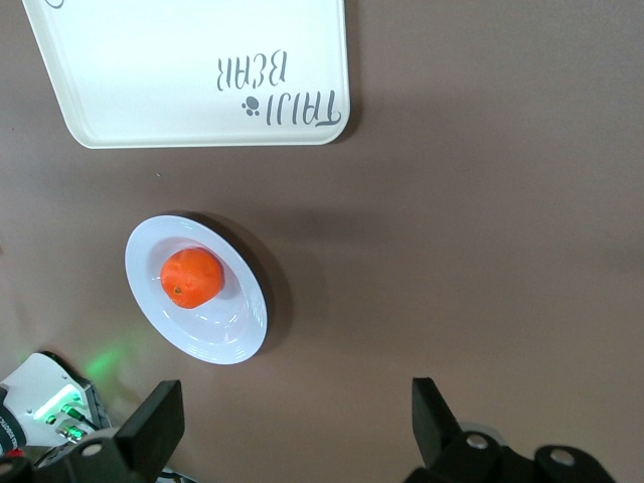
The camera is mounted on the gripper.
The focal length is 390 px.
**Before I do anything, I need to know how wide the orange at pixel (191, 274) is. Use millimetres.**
I'd say 76 mm.

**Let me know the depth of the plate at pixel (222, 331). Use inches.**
It's about 21 in away.

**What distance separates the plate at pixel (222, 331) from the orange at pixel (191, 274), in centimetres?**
Looks like 11 cm.

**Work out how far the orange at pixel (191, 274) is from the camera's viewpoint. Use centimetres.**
Maybe 46 cm.

